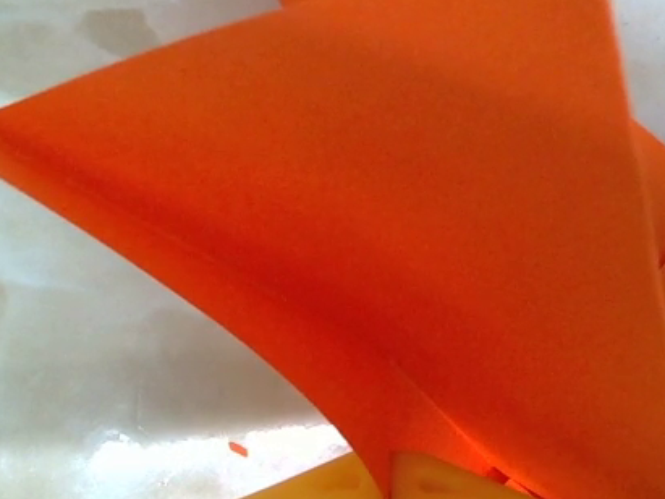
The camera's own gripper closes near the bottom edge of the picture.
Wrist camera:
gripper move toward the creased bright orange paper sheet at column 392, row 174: left 0.0 cm, then up 4.6 cm, then forward 0.5 cm
